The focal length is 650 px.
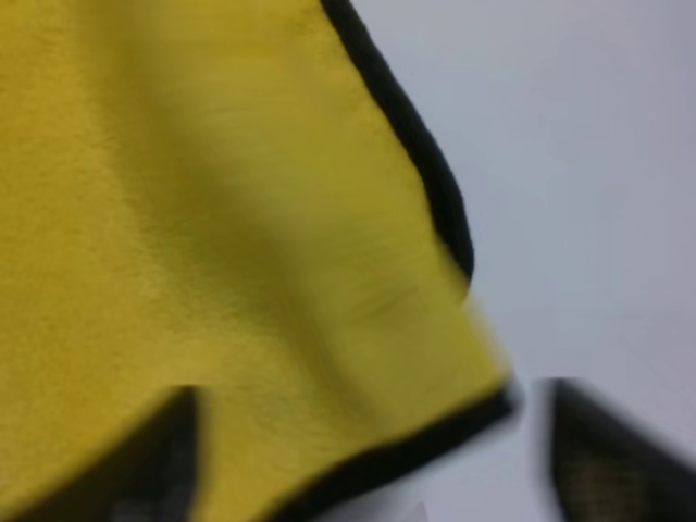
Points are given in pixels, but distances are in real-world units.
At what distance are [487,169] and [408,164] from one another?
29mm

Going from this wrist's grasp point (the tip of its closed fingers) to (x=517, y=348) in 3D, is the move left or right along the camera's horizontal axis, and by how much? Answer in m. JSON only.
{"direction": "right", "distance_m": 0.047}

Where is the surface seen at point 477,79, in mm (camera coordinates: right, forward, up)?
(40, 202, 57)

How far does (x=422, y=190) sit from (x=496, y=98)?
0.044m

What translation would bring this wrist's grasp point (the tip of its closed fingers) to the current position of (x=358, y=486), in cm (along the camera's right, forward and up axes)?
(-0.2, 4.6, -2.5)

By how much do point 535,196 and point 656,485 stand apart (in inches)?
4.63

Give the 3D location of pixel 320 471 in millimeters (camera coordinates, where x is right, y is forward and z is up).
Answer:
(-6, 161, -51)

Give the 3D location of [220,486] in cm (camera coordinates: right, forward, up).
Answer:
(-2.9, 15.2, -5.1)

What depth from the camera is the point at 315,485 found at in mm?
160

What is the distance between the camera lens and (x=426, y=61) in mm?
193

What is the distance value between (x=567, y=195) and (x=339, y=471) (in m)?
0.117

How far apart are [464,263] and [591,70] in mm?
91

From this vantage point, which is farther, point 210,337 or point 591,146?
point 591,146

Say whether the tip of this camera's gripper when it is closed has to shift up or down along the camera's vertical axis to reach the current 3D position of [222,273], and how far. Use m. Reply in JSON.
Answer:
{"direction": "up", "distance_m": 0.029}

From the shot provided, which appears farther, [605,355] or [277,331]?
[605,355]

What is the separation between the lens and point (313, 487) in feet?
0.526

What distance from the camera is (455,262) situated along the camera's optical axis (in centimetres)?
18.9

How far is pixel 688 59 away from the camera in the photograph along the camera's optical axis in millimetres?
257

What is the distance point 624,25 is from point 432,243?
125 mm

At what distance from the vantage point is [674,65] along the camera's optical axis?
9.93 inches

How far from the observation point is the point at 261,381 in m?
0.158

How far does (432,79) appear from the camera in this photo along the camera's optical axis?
7.59 inches

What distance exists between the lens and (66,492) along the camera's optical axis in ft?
0.327

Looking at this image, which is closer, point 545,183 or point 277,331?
point 277,331

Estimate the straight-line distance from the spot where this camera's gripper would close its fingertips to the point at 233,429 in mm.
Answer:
47
